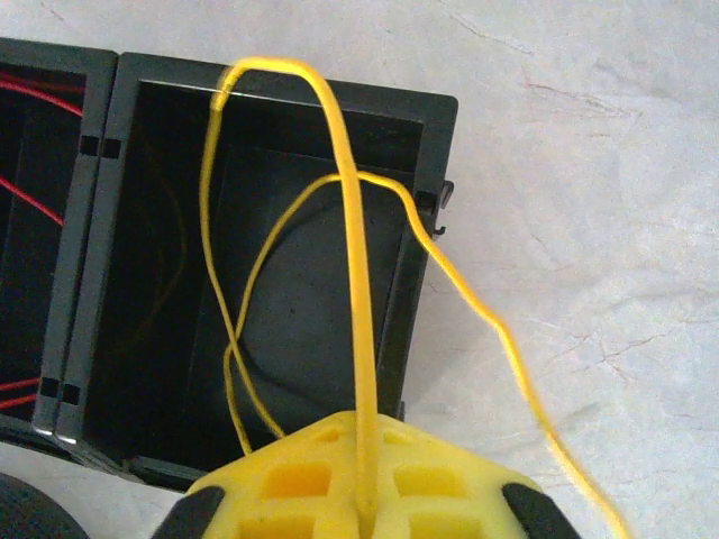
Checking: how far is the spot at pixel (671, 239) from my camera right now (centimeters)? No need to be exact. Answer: 20 cm
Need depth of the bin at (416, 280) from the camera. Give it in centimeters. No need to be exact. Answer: 14 cm
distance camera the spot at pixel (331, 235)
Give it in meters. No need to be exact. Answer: 0.22 m
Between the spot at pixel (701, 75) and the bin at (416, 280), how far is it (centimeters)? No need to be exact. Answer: 18 cm
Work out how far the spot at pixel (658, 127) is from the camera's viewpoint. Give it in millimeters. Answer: 204 mm
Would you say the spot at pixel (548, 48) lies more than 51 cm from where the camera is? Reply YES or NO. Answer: NO
